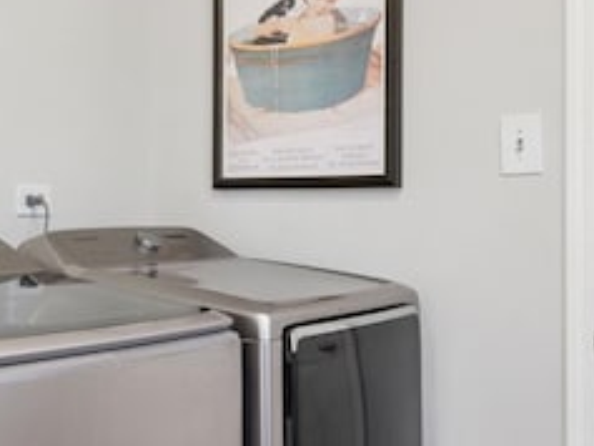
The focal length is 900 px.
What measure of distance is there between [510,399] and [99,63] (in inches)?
56.1

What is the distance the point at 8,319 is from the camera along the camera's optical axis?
55.7 inches

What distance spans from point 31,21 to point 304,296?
1113 mm

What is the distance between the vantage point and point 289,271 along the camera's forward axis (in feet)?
7.51

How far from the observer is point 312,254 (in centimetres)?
250

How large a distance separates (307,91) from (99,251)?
2.42ft

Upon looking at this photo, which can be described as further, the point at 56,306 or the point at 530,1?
the point at 530,1

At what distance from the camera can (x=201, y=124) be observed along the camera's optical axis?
2691mm

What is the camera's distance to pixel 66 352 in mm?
1342

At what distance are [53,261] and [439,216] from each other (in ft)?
3.11

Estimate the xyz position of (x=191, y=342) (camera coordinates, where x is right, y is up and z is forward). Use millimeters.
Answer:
(-189, -211, 1592)

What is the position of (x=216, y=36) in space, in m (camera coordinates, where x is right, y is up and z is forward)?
(-0.24, 0.55, 2.64)

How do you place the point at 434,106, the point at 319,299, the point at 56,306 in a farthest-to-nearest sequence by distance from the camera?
the point at 434,106, the point at 319,299, the point at 56,306

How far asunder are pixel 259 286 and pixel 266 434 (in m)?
0.37

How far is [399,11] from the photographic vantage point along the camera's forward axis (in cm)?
236

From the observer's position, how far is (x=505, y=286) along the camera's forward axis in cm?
224

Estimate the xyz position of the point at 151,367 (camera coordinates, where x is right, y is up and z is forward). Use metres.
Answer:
(-0.24, -0.24, 1.48)

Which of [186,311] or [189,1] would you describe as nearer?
[186,311]

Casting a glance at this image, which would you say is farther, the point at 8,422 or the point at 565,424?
the point at 565,424

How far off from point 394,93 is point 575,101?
42 centimetres

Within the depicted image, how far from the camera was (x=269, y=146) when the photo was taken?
2549mm

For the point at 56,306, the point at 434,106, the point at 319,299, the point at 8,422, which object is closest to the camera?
the point at 8,422

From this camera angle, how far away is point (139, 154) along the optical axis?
2.74 m
